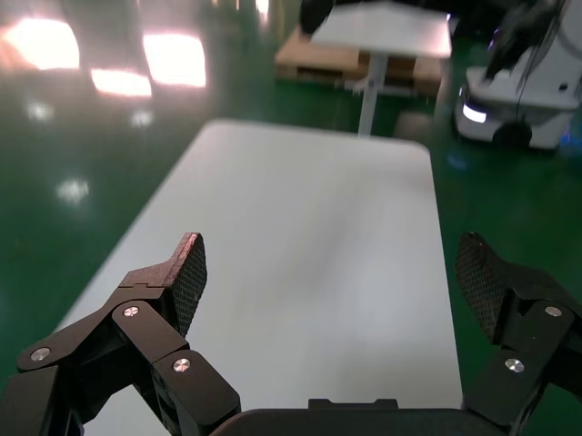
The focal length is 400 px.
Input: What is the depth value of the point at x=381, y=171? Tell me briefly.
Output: Along the camera's viewing axis, the point at x=381, y=171 is 836 millimeters out.
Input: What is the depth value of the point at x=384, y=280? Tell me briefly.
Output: Along the camera's viewing axis, the point at x=384, y=280 is 627 millimeters out.
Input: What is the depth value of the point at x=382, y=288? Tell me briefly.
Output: Along the camera's viewing axis, the point at x=382, y=288 is 615 millimeters out.
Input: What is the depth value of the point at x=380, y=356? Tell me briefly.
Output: Along the camera's viewing axis, the point at x=380, y=356 is 529 millimeters out.
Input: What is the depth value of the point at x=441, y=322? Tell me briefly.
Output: Along the camera's viewing axis, the point at x=441, y=322 is 581 millimeters out.
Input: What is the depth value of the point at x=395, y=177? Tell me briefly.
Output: Along the camera's viewing axis, the point at x=395, y=177 is 825 millimeters out.
